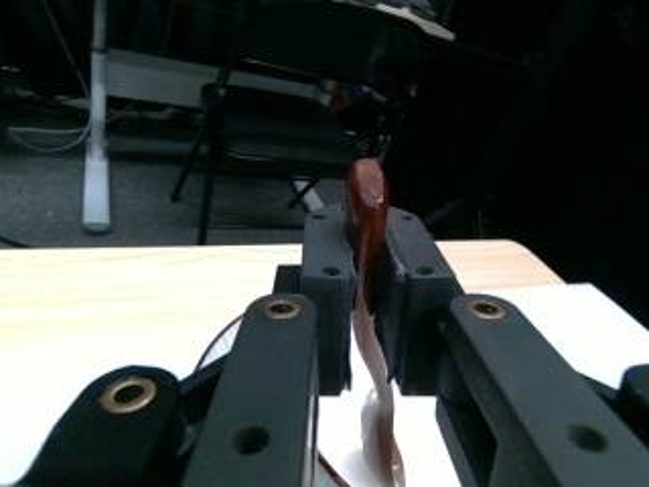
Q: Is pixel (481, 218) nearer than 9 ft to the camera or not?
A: yes
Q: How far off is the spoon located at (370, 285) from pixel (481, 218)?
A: 4.5 ft
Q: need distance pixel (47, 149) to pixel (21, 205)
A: 1.1 ft
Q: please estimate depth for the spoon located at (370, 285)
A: 0.3 ft
